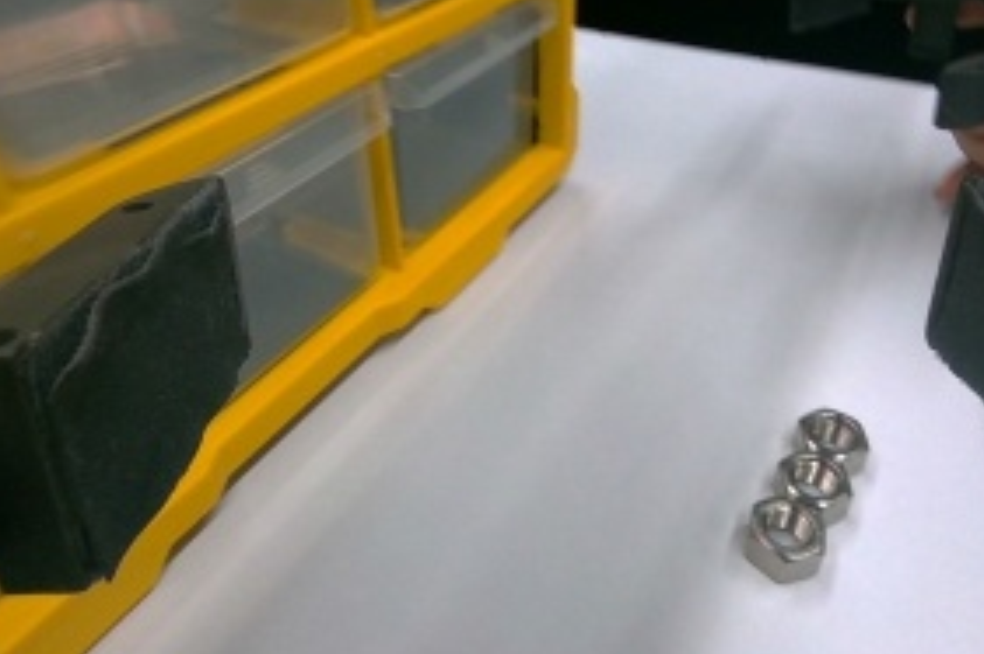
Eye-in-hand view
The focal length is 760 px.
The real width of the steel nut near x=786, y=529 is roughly 23 mm.
